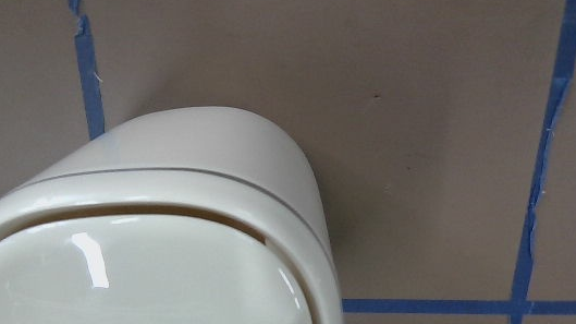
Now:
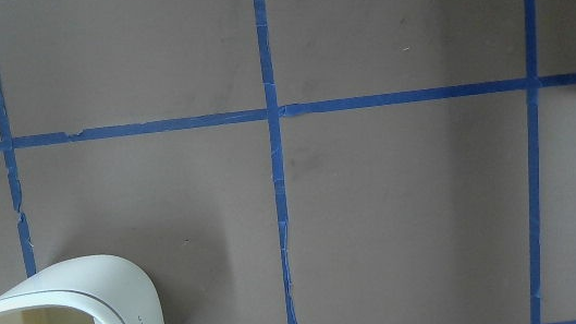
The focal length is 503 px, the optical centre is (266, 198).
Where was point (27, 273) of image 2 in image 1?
[90, 129]
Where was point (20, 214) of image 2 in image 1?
[80, 18]
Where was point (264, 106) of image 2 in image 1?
out of view
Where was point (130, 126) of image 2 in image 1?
out of view
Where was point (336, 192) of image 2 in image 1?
out of view
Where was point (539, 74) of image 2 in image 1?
out of view
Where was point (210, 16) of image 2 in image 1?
out of view
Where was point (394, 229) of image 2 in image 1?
out of view
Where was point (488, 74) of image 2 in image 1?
out of view
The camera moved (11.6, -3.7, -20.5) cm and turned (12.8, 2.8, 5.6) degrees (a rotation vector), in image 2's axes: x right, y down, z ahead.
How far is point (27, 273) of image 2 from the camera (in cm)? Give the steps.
Match in image 1: (90, 129)
Lens distortion: small
Corrected for the turn = (90, 129) rotated by (-12.8, -2.8, -5.6) degrees = (62, 261)
Disparity in x = 62 − 27 = 35 px
Pixels from centre = 62 − 266 = -204 px
Depth = (focal length × move right − pixels from centre × move ahead) / disparity = (503 × 11.6 − (-204) × (-20.5)) / 35 = (5834.8 − 4182) / 35 = 1652.8 / 35 = 47.2 cm
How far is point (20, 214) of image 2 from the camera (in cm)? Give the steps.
Match in image 1: (80, 18)
Lens distortion: small
Corrected for the turn = (80, 18) rotated by (-12.8, -2.8, -5.6) degrees = (50, 154)
Disparity in y = 154 − 214 = -60 px
Pixels from centre = 154 − 198 = -44 px
Depth = (focal length × move down − pixels from centre × move ahead) / disparity = (503 × (-3.7) − (-44) × (-20.5)) / (-60) = (-1861.1 − 902) / (-60) = -2763.1 / (-60) = 46.1 cm
